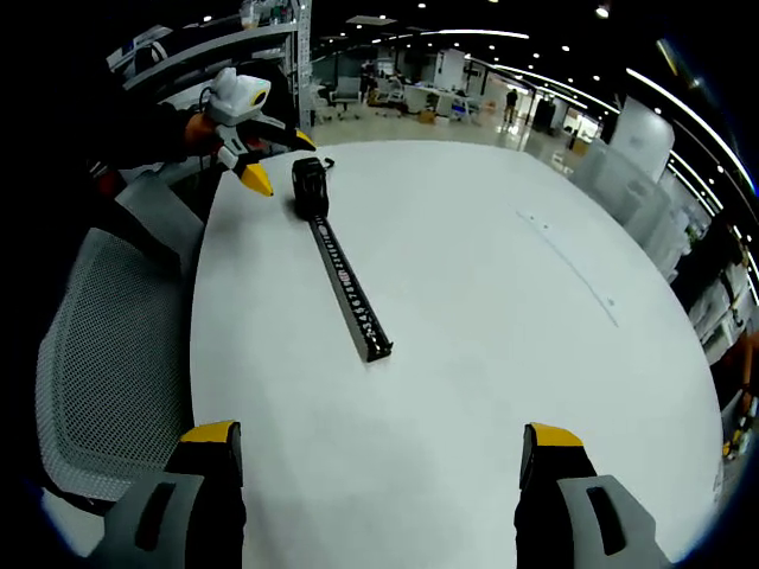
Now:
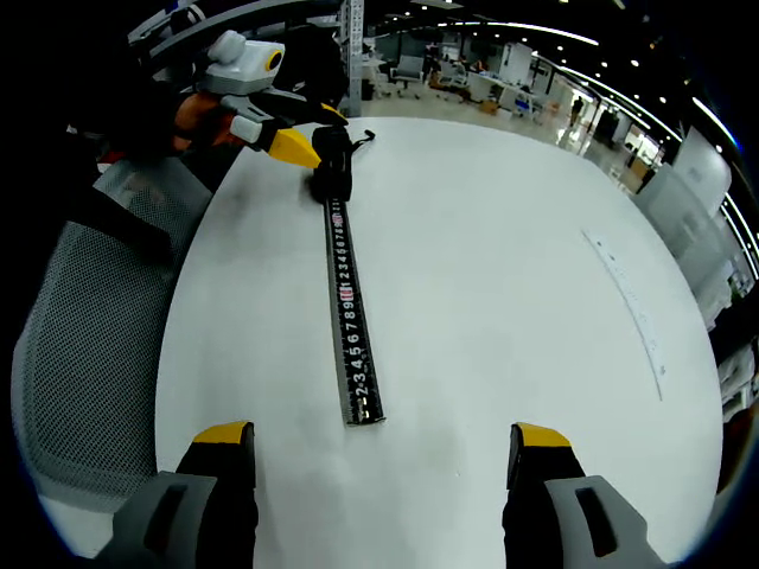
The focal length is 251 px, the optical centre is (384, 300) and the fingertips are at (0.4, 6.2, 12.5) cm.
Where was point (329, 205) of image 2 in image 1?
[313, 221]
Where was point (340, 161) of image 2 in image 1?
[319, 185]
